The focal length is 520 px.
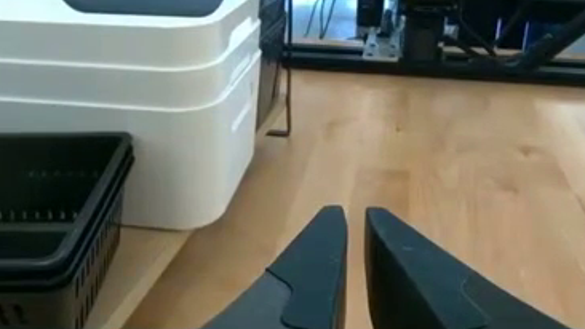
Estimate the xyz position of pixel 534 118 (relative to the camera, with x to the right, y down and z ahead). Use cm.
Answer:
(28.9, -5.4, 60.6)

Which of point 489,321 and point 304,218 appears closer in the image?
point 489,321

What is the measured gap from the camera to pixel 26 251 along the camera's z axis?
315mm

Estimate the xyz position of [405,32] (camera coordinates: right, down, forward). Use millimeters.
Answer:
(161, -188, 729)

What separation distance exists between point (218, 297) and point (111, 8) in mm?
244

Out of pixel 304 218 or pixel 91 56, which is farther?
pixel 304 218

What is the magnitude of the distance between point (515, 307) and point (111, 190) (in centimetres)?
24.0

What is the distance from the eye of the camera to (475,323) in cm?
6.1

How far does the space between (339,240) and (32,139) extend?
267 mm

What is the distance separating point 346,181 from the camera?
47.9 cm

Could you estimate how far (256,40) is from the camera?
0.36 metres

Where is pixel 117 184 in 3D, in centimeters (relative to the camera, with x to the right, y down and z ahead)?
(-9.4, 1.1, 28.2)

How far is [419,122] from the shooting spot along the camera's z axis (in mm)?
599

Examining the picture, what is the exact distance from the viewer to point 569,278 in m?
0.35

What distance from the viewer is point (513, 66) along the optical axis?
0.73 metres

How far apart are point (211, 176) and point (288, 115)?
290mm

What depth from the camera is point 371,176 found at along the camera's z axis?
1.591 feet

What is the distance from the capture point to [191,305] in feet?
1.10

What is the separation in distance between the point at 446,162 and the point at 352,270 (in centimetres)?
19.9

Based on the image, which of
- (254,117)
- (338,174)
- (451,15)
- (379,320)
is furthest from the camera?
(451,15)

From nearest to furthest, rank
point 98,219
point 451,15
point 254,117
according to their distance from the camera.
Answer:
point 98,219
point 254,117
point 451,15

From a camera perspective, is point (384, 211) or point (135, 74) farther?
point (135, 74)

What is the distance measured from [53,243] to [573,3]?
1.02m
